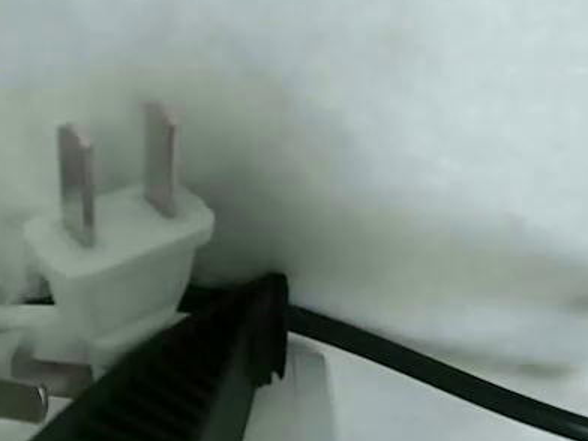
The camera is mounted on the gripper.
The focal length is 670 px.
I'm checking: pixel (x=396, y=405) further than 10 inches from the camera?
no
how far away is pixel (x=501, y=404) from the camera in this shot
5.7 inches, roughly.
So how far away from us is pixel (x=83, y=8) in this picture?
Estimated at 3.8 inches.
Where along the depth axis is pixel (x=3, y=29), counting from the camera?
It's 3.8 inches away.
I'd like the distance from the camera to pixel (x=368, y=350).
Its depth is about 5.3 inches.
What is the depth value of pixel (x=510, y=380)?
Pixel (x=510, y=380) sits about 6.0 inches away.
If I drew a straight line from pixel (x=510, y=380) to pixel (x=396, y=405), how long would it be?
approx 1.1 inches
